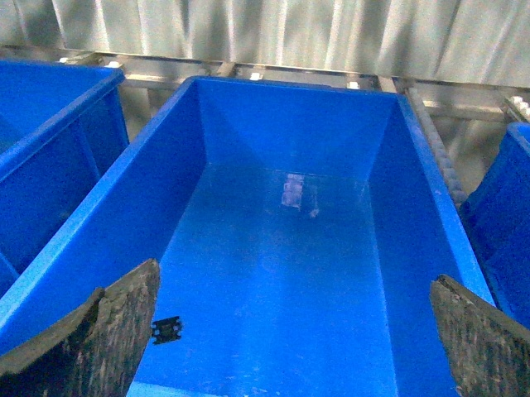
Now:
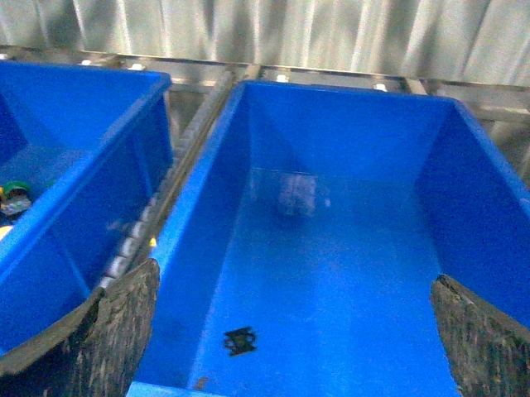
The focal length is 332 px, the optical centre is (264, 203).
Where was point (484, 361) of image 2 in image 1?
on the gripper
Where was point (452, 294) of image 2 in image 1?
on the gripper
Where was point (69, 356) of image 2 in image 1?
on the gripper
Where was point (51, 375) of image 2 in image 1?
on the gripper
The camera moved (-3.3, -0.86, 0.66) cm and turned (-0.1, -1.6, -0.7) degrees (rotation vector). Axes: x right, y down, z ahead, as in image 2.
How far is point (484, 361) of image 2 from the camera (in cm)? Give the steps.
Same point in image 1: it moves with the camera, so can't triangulate
Estimated depth ≈ 8.0 cm
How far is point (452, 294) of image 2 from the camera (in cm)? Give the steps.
Same point in image 1: it moves with the camera, so can't triangulate
Estimated depth ≈ 9.2 cm
